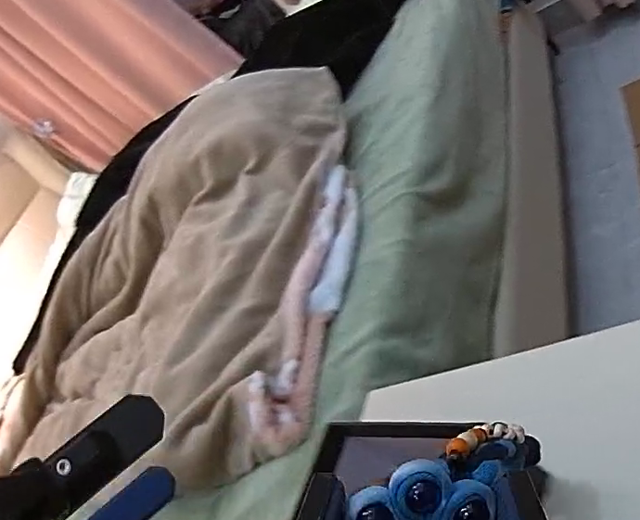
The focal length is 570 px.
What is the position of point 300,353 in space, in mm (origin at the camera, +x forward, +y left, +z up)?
(470, 16, -77)

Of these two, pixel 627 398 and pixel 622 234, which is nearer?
pixel 627 398

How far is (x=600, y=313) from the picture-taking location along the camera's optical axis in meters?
0.814

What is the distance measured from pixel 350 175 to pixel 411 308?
225 mm

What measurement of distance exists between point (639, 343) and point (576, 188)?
2.935 ft

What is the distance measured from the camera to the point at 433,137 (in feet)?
2.131

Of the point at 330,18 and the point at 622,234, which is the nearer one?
the point at 622,234

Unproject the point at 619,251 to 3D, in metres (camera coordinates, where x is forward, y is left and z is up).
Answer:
(0.863, -0.494, 0.026)

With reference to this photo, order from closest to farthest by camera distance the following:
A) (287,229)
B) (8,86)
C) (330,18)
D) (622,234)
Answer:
1. (287,229)
2. (622,234)
3. (330,18)
4. (8,86)

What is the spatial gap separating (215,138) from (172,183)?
0.084m

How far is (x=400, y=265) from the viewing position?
50.4cm

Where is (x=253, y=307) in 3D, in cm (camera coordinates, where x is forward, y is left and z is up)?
(53.3, 6.2, -4.3)

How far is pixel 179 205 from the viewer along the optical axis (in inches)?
28.50

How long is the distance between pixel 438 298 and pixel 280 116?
0.331m

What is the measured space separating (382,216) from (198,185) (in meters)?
0.258

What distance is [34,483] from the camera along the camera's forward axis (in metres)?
0.142

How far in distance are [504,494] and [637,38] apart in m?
1.473

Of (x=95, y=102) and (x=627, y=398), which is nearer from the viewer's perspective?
(x=627, y=398)

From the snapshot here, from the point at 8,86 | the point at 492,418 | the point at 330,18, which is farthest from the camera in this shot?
the point at 8,86

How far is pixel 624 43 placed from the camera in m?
1.237

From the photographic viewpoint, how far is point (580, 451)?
0.234m

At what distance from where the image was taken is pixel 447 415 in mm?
314

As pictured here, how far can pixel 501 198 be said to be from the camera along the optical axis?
700 mm
